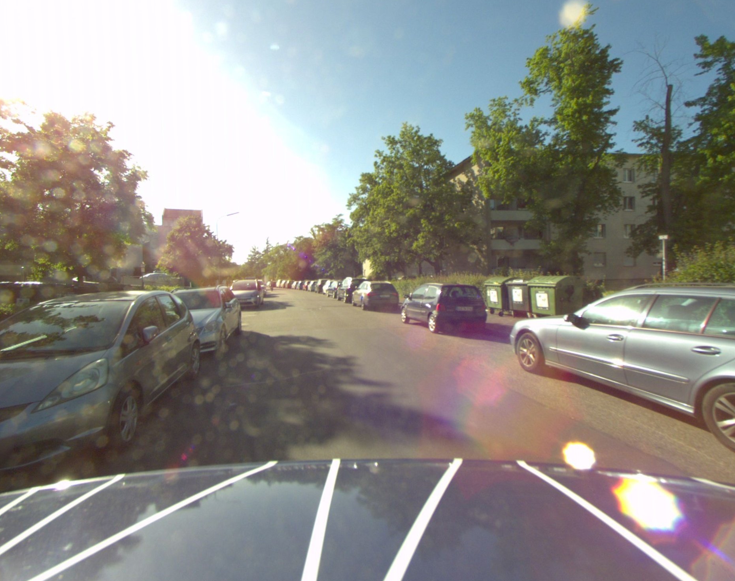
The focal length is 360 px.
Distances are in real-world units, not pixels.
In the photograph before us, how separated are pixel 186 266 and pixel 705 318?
1277 inches

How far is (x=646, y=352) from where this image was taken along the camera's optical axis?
4.23m

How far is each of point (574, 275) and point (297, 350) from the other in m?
23.8

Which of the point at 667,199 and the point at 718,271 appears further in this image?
the point at 667,199

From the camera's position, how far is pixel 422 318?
11.2 meters

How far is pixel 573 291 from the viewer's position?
1092 centimetres

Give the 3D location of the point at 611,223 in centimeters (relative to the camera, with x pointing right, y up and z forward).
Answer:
(2359, 658, 3725)

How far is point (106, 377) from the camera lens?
3.14m

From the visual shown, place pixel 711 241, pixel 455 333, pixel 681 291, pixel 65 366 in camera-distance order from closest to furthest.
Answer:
pixel 65 366 < pixel 681 291 < pixel 455 333 < pixel 711 241

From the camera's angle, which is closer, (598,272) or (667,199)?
(667,199)

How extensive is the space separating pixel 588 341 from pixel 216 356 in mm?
6533

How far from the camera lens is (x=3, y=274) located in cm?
1767

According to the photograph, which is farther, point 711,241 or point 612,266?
point 612,266

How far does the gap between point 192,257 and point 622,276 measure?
4060 centimetres

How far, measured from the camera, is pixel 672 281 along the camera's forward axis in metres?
8.87

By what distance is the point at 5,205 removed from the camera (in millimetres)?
14511

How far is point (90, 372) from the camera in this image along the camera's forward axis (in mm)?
3115

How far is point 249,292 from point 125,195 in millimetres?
8235

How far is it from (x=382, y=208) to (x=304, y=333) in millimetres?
29170

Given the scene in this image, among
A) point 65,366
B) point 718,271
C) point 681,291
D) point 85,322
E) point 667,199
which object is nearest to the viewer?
point 65,366

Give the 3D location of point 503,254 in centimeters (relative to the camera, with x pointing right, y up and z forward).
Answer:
(1321, 361, 3684)

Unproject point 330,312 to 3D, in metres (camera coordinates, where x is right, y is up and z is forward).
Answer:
(-1.86, -1.07, 17.43)

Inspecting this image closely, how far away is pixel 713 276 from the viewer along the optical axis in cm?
798
